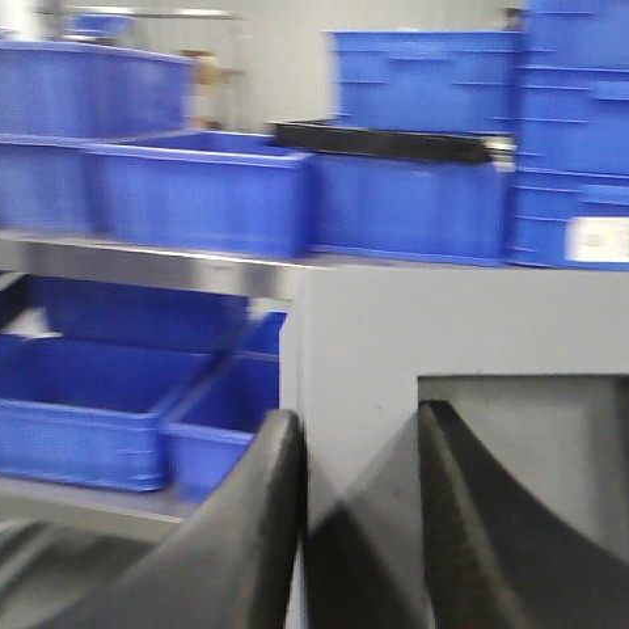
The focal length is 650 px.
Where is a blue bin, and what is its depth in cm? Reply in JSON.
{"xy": [194, 190], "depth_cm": 100.7}
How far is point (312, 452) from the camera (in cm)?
12.2
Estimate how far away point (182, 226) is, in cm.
103.6
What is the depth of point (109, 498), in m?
1.216
